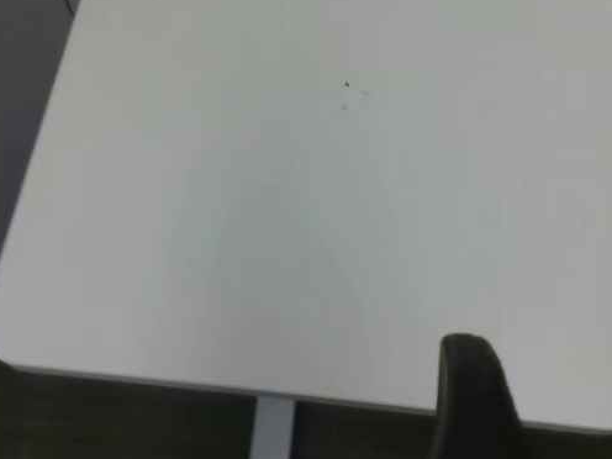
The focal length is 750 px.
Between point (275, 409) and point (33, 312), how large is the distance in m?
0.927

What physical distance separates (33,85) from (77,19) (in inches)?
20.20

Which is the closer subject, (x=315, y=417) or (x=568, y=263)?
(x=568, y=263)

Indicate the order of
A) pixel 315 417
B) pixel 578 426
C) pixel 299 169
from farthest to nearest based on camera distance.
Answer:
pixel 315 417
pixel 299 169
pixel 578 426

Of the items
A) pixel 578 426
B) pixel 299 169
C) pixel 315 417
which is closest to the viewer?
pixel 578 426

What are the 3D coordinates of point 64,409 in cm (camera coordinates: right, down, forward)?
(-44.6, 33.3, 143.0)

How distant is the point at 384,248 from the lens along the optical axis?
1.673 feet

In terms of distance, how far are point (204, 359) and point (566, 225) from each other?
0.258m

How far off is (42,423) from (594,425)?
3.912 ft

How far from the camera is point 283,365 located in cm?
47.9

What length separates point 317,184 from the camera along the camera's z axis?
0.533m

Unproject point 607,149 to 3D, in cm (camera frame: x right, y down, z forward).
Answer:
(21.5, -5.7, 53.5)

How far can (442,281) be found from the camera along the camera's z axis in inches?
19.58

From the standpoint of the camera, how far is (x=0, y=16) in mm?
970

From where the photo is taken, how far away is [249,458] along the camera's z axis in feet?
4.464

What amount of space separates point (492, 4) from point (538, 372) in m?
0.297

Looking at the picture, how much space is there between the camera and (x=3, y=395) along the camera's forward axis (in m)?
1.446

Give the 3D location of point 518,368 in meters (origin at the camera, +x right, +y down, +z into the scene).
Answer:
(0.132, 0.087, 0.470)

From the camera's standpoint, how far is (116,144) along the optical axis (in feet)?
1.821

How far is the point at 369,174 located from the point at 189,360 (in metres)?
0.178

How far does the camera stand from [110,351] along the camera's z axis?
489 millimetres

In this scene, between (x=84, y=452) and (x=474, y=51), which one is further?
(x=84, y=452)

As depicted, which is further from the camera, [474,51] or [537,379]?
[474,51]
